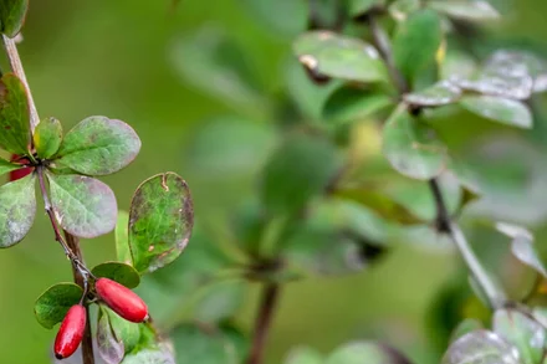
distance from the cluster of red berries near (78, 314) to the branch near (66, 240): 16 millimetres
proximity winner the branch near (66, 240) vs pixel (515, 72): the branch near (66, 240)
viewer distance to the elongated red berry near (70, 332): 200 millimetres
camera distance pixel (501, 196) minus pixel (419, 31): 79 millimetres
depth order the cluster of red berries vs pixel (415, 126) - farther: pixel (415, 126)
